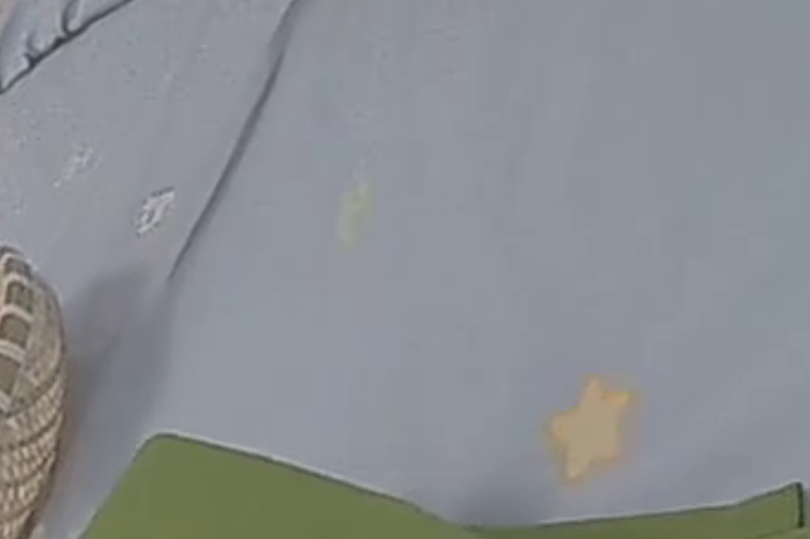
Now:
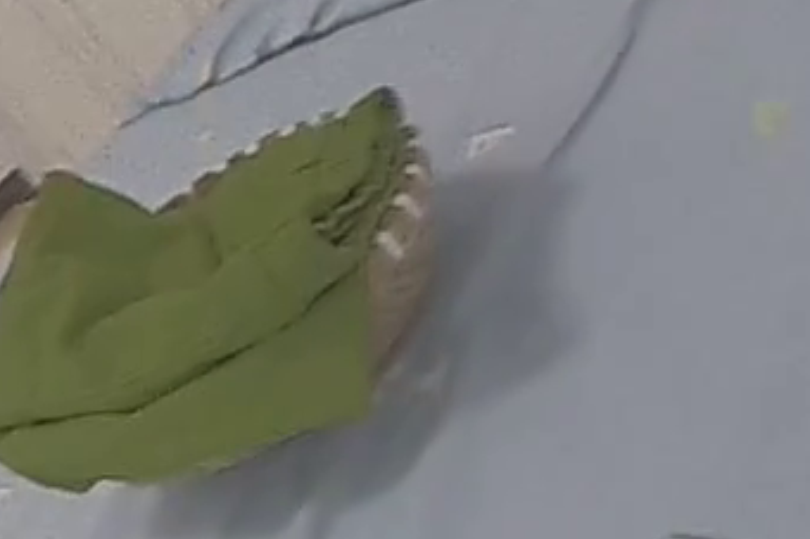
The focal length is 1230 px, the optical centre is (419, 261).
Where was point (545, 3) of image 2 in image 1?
[223, 15]
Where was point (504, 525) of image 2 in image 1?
out of view
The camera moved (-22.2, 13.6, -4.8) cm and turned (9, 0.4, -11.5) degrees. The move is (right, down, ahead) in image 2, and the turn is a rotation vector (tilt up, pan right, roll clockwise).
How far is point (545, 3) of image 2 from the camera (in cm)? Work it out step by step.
Same point in image 1: (223, 15)
Lens distortion: small
With the camera's turn undone = (223, 15) rotated by (-9, -0.4, 11.5) degrees = (251, 176)
Parallax in x = 251 - 545 = -294 px
Pixels from centre = 251 - 419 = -168 px
Depth = (focal length * move right - pixels from centre * move ahead) / parallax = (1230 * (-22.2) - (-168) * (-4.8)) / (-294) = (-27306 - 806.4) / (-294) = -28112.4 / (-294) = 95.6 cm
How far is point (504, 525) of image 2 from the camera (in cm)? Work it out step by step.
Same point in image 1: out of view, so can't triangulate
Depth by eye ~ 49.4 cm
